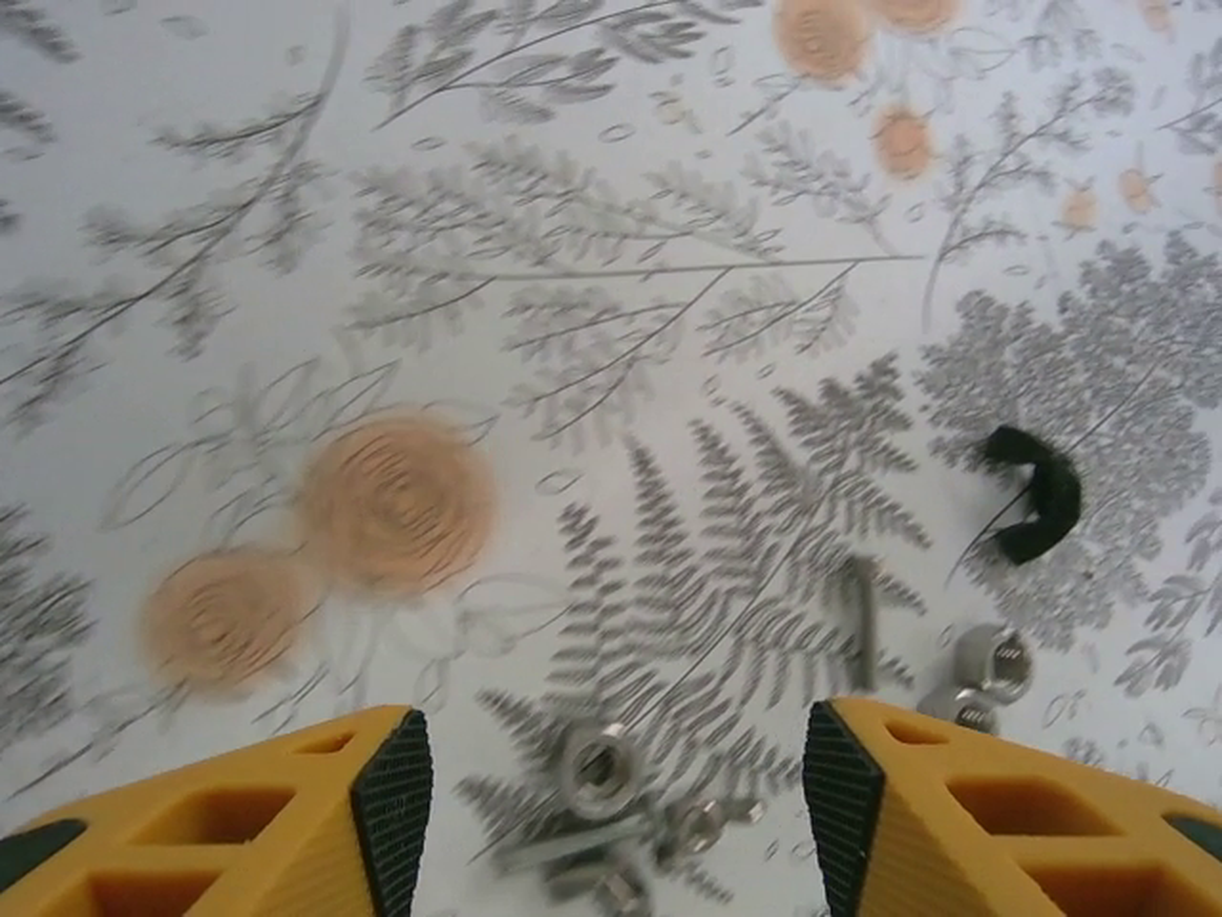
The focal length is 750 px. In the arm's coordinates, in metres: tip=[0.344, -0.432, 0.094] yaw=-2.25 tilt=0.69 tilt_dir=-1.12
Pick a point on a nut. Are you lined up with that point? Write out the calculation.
Nut: pixel (995, 663)
Spot straight below the gripper: (504, 674)
Gap right in the image ≈ 0.132 m
Gap up in the image ≈ -0.004 m
Image right, in the arm's axes = (cos(yaw), sin(yaw)) = (cos(-2.25), sin(-2.25)) = (-0.628, -0.778)
Image up, in the arm's axes = (-sin(yaw), cos(yaw)) = (0.778, -0.628)
Move = gap right × image right + gap up × image up = 0.132 × (-0.628, -0.778) + (-0.004) × (0.778, -0.628) = (-0.086, -0.100) m
New position = tip + move = (0.344, -0.432) + (-0.086, -0.100) = (0.258, -0.532) m
Length of the move = √((-0.086)² + (-0.100)²) = 0.132 m
Lined up (within 0.02 m)? 0.132 ≥ 0.02, so no
